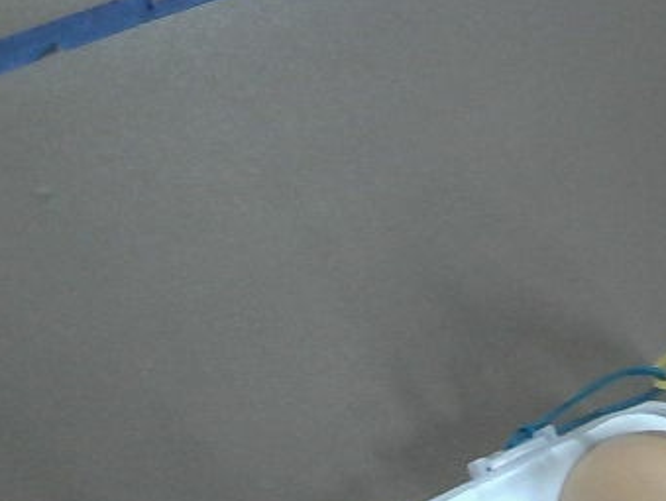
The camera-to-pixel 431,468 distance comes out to 24.0cm.
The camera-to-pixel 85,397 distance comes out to 23.5cm.
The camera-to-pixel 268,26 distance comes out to 27.6cm.
